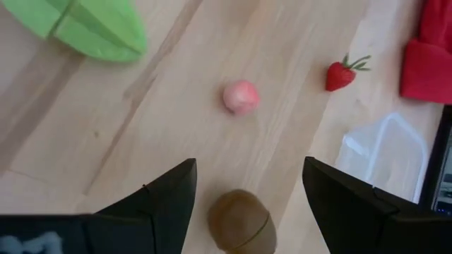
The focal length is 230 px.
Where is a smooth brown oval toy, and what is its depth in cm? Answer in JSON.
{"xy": [242, 229], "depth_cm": 17.7}
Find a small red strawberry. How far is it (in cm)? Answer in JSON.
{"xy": [341, 75], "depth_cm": 25.9}
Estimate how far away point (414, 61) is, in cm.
35.0
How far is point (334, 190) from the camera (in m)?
0.078
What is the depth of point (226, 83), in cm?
21.4
